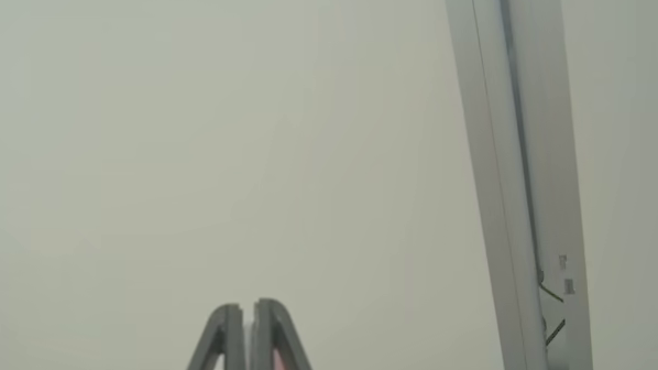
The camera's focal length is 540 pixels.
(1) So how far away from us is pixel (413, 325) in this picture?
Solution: 0.537 m.
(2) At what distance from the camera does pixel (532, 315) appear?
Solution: 0.506 m.
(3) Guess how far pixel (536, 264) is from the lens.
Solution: 0.497 m.
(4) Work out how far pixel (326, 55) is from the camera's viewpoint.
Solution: 0.493 m.
